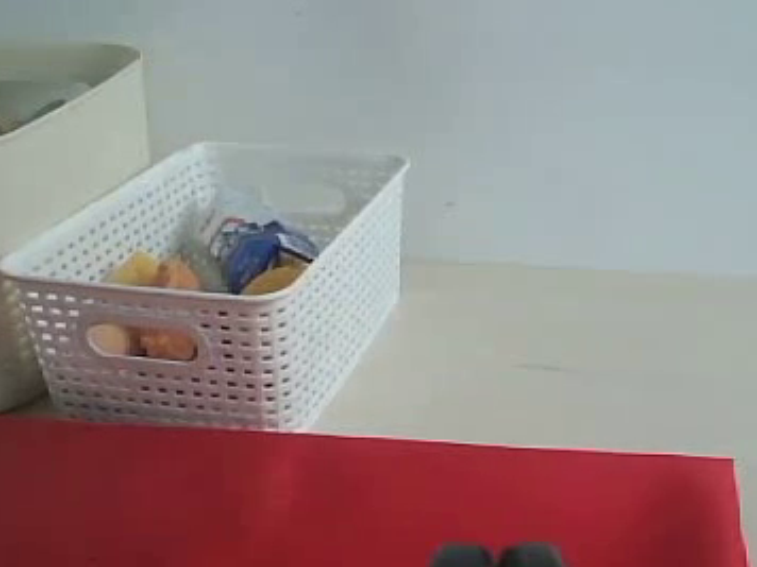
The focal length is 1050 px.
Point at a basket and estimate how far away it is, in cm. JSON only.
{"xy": [277, 351], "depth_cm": 48.2}
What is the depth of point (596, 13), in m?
0.624
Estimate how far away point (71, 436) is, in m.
0.495
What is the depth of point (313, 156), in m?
0.660
